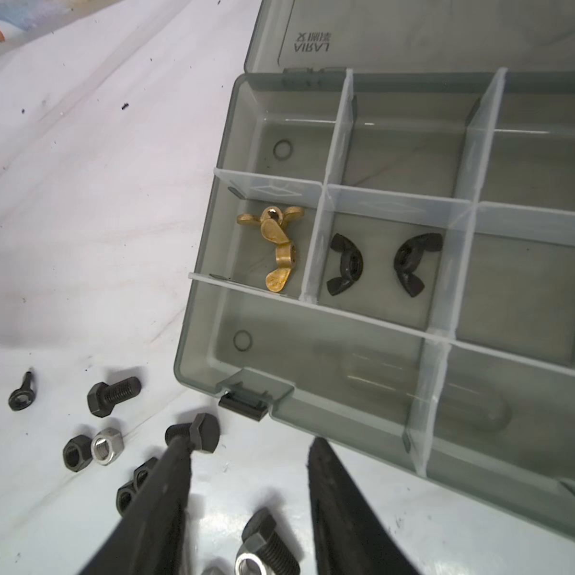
Is the black hex nut at pixel 76,453 lost if only the left half of the frame is kept?
No
I want to add a text label beside the black hex-head bolt at pixel 114,395 on its side facing the gripper. Should it go to the left or right of the black hex-head bolt at pixel 114,395?
Right
Do you disagree or agree: the gripper isn't to the left of the black hex-head bolt at pixel 114,395 in the wrist camera image.
Agree
